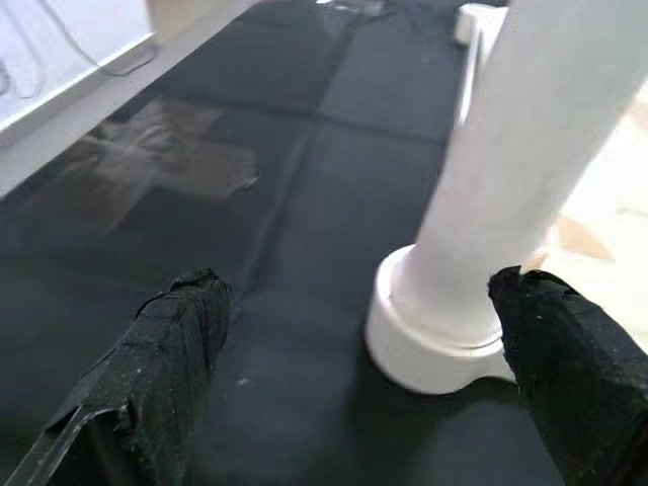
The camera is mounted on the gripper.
The camera sees the point at (115, 212) at a depth of 23.4 cm.
Measured from the camera, the point at (79, 205) is 23.5 cm away.
From the camera's viewpoint, the closer of the point at (413, 106) and the point at (538, 151) is the point at (538, 151).
From the lens, the point at (21, 338) is about 17.2 cm away.
The camera depth at the point at (206, 378) is 8.6 cm.
The point at (599, 405) sits 6.5 cm from the camera.
Measured in 3D, the distance from the point at (115, 212) to the point at (21, 338) is 8.5 cm.
